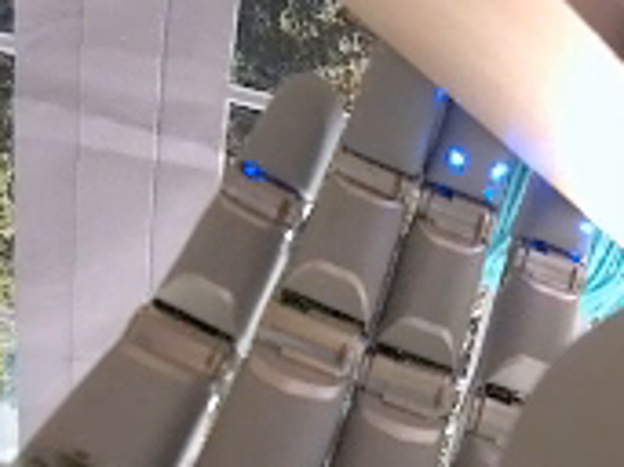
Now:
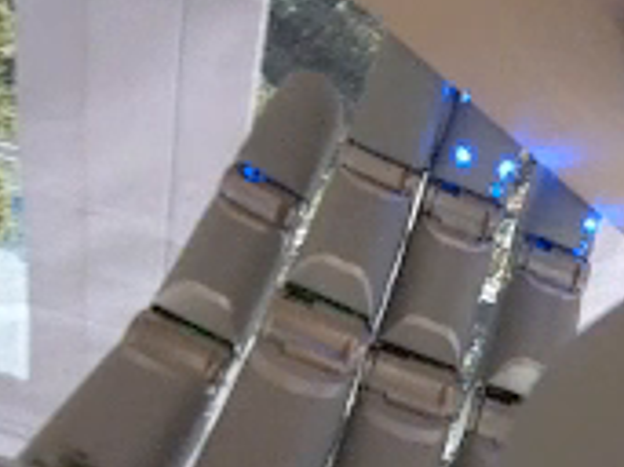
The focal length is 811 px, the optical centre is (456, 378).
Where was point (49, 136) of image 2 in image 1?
[42, 298]
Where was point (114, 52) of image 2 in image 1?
[98, 223]
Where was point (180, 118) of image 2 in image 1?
[153, 269]
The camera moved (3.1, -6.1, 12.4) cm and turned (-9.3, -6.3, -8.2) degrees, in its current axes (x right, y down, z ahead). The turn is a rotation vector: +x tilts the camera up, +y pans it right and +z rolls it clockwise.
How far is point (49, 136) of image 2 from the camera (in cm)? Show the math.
Same point in image 1: (42, 298)
Lens distortion: small, but non-square pixels can throw off triangulation
Estimated depth ≈ 55.5 cm
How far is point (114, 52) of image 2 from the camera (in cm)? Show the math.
Same point in image 1: (98, 223)
Lens distortion: small, but non-square pixels can throw off triangulation
Estimated depth ≈ 52.0 cm
